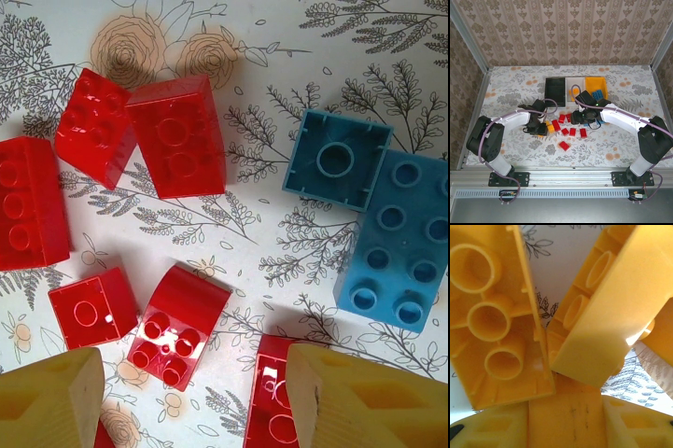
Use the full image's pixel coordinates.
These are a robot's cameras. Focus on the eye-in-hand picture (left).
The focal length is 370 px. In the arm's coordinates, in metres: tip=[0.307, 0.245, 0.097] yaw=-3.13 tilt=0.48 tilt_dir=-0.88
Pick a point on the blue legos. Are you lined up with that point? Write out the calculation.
Blue legos: at (402, 234)
Going straight down, the gripper lands at: (247, 286)
Gap right in the picture ≈ 0.060 m
Gap up in the picture ≈ 0.027 m
Picture right, in the arm's axes = (cos(yaw), sin(yaw)) = (cos(-3.13), sin(-3.13)) = (-1.000, -0.012)
Picture up, in the arm's axes = (-sin(yaw), cos(yaw)) = (0.012, -1.000)
Move = gap right × picture right + gap up × picture up = 0.060 × (-1.000, -0.012) + 0.027 × (0.012, -1.000) = (-0.060, -0.028) m
New position = tip + move = (0.307, 0.245) + (-0.060, -0.028) = (0.247, 0.217) m
Distance to move = √((-0.060)² + (-0.028)²) = 0.066 m
Lined up (within 0.02 m)? 0.066 ≥ 0.02, so no
